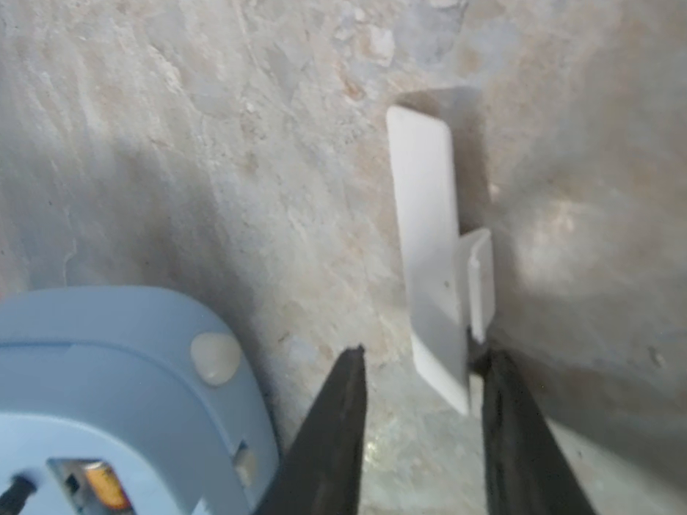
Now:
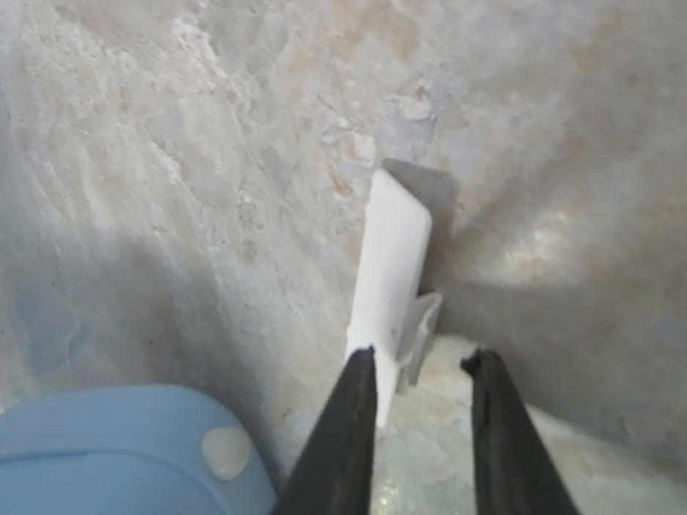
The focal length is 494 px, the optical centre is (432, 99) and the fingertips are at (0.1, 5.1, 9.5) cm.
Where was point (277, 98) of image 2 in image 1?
out of view
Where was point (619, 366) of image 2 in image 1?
[656, 290]
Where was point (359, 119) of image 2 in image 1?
[377, 9]
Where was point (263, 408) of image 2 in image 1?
[259, 331]
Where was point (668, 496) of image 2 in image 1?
out of view
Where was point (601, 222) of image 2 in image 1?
[653, 123]
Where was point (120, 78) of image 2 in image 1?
out of view
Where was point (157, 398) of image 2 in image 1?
[145, 298]
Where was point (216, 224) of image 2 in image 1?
[216, 136]
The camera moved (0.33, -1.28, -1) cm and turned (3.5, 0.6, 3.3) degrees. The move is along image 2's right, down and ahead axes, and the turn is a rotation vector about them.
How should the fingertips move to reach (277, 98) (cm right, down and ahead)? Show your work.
Same point in image 1: out of view, so can't triangulate
Estimated depth ≈ 11.1 cm
Right of the camera = (x − centre x) × depth / focal length = (277 − 432) × 11.1 / 494 = -3.5 cm
Down from the camera = (y − centre y) × depth / focal length = (98 − 99) × 11.1 / 494 = 0.0 cm
From the fingertips = (right, down, depth) − fingertips = (-3.5, 0.0, 11.1) − (0.1, 5.1, 9.5) = (-3.6, -5.1, 1.6) cm
Between the fingers? no
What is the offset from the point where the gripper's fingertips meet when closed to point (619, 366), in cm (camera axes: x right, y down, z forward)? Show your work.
Same point in image 1: (656, 290)
Lens distortion: small, but non-square pixels can throw off triangulation
Estimated depth ≈ 8.4 cm
Right of the camera ≈ 3.2 cm
Down from the camera ≈ 4.3 cm
From the fingertips = (right, down, depth) − fingertips = (3.2, 4.3, 8.4) − (0.1, 5.1, 9.5) = (3.1, -0.8, -1.1) cm
Between the fingers? maybe
